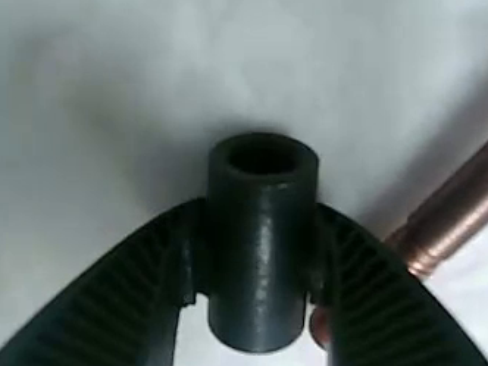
**I need the width of the sleeve.**
21 mm

**What's the camera depth reading for the sleeve?**
121 mm

**From end to end, how long is the sleeve?**
45 mm

**Can you measure the white table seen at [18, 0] to the sleeve seen at [260, 206]?**
66 mm

